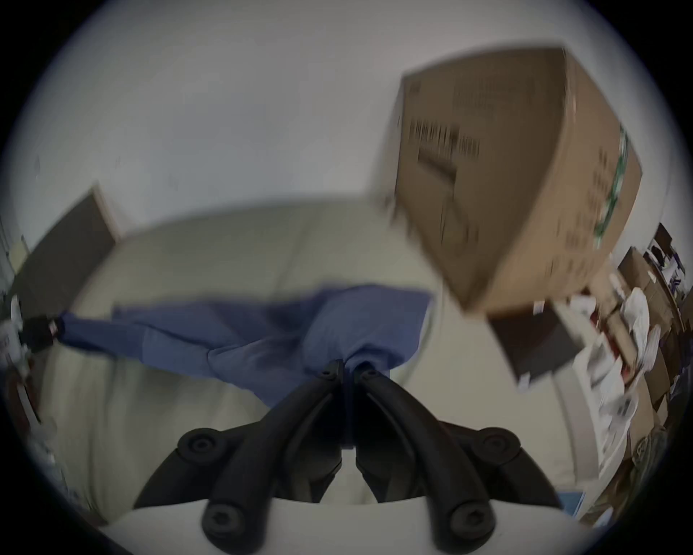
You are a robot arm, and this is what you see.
How far does the spot at (x=479, y=181) lie from the point of view of this shot in cm? Tell me briefly.
27.0 cm, roughly.

Would you say the spot at (x=405, y=283) is behind the spot at (x=409, y=107), depth-wise, from the camera's view?
no

So which is further, the spot at (x=356, y=151) or the spot at (x=226, y=291)? Tell me briefly.
The spot at (x=356, y=151), by depth.

The spot at (x=254, y=284) or the spot at (x=244, y=127): which one is nearer the camera? Answer in a sentence.
The spot at (x=254, y=284) is closer to the camera.

In the actual world, the spot at (x=356, y=151) is how far from the spot at (x=226, y=291) in cm? Tell me briefly.
Close to 62.0 cm.

